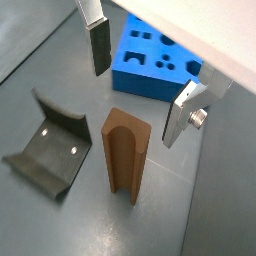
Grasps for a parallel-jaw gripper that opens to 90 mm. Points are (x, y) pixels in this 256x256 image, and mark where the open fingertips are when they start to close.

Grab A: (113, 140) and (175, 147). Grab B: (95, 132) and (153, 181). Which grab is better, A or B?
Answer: B

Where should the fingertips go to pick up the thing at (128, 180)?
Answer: [[95, 146], [157, 149]]

